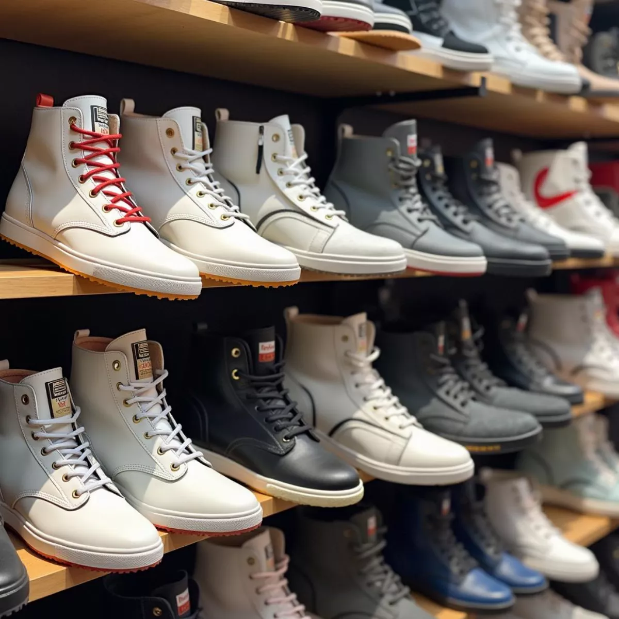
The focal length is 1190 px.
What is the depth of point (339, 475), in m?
1.292
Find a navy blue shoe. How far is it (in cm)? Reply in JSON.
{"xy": [439, 556], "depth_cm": 161.7}
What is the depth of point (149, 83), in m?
1.407
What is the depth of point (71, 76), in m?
1.330
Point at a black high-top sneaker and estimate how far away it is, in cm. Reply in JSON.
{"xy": [259, 423], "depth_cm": 131.0}
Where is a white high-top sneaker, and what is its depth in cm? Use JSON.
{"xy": [150, 439], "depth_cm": 120.6}
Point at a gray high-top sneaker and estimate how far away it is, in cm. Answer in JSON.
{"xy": [448, 394], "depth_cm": 157.9}
